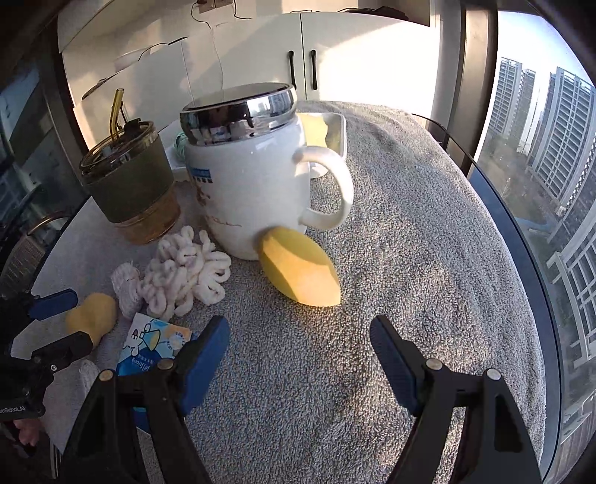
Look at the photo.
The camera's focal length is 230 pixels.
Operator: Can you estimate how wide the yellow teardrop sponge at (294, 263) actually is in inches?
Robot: ~1.5 inches
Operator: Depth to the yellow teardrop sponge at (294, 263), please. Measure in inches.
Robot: ~5.4 inches
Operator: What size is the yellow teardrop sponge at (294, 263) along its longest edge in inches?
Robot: ~2.5 inches
